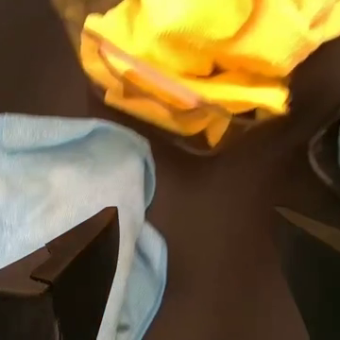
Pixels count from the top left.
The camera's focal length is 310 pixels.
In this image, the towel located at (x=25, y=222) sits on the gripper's left.
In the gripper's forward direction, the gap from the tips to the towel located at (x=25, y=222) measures 4.5 in.
